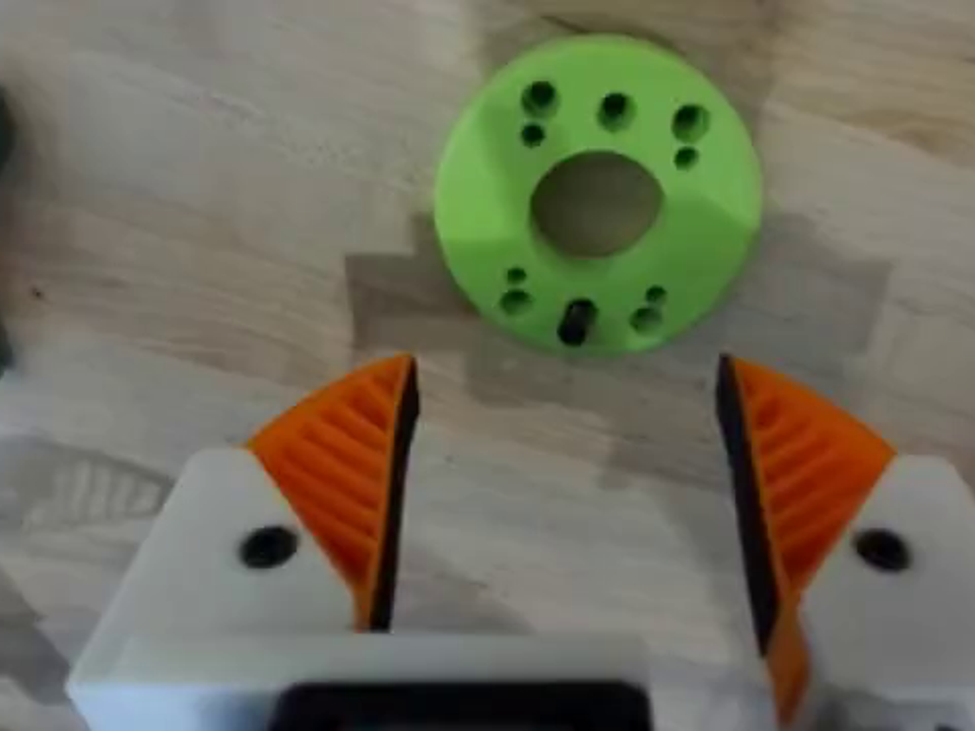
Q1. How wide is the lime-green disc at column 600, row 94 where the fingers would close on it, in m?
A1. approximately 0.085 m

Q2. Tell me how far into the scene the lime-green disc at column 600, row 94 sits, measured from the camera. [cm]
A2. approximately 18.4 cm

